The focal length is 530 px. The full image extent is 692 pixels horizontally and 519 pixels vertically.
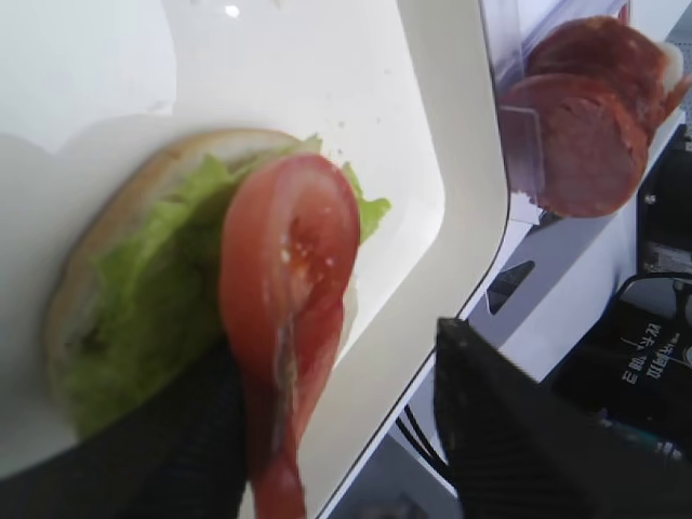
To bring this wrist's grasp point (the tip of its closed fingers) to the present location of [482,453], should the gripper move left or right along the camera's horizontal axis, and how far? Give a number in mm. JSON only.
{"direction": "right", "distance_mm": 21}

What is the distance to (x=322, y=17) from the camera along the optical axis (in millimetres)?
147

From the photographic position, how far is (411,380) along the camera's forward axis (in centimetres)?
19.4

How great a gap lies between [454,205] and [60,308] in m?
0.16

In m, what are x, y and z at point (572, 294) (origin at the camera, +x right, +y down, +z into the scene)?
(0.169, 0.045, 0.400)

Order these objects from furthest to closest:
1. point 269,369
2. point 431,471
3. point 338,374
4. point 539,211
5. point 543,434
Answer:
point 431,471 → point 539,211 → point 338,374 → point 269,369 → point 543,434

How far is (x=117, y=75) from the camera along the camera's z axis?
0.364ft

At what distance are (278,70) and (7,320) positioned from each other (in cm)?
8.6

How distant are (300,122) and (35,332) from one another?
3.30 inches

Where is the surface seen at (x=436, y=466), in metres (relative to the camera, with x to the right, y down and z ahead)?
(0.061, 0.160, 0.368)

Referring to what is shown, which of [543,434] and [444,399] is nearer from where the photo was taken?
[543,434]

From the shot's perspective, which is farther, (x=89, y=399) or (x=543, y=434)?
(x=89, y=399)

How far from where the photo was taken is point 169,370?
0.11 meters

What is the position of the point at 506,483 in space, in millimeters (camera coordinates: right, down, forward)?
(22, 34, 73)

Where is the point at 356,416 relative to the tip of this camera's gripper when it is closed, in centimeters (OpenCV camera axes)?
(0.2, 3.6, 6.6)

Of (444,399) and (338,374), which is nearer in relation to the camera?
(444,399)

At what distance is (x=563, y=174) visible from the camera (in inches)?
8.15

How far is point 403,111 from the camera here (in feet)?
0.61

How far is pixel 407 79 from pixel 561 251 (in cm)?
24.3

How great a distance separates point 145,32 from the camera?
11.3 centimetres

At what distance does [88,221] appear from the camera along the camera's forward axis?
114mm

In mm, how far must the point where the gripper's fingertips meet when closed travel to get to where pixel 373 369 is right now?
80

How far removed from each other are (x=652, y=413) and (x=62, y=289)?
122.34 inches

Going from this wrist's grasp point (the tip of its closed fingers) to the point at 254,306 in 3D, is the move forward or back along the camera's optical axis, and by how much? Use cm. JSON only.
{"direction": "back", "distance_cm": 3.2}

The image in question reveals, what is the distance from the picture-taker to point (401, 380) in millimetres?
193

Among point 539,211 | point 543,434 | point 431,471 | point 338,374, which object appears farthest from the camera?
point 431,471
